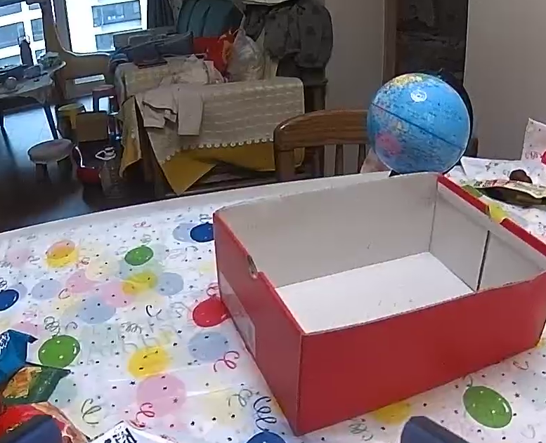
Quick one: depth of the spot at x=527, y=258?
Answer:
49.2 centimeters
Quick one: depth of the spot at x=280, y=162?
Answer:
114.5 centimeters
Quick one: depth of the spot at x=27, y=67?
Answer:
368.1 centimeters
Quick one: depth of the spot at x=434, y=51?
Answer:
375.5 centimeters
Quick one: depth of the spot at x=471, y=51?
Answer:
135.9 centimeters
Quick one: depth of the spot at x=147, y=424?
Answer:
41.4 centimeters
